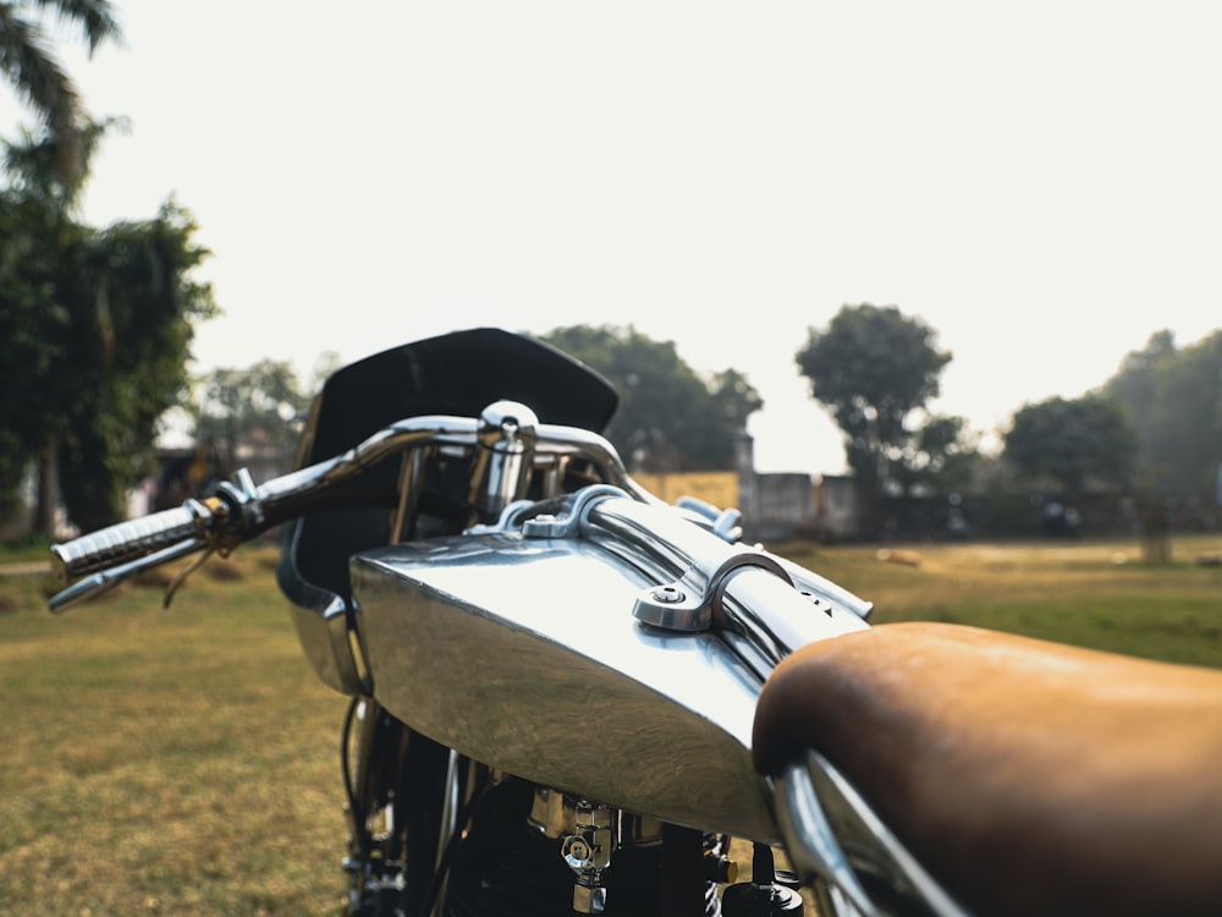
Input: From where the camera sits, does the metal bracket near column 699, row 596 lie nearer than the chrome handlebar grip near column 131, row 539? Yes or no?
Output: Yes.
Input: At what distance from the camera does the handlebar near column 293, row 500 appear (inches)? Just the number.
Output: 40
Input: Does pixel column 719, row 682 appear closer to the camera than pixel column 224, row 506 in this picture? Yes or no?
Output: Yes.
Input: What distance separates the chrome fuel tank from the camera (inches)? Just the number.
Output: 26
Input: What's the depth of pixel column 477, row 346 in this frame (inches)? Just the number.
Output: 43
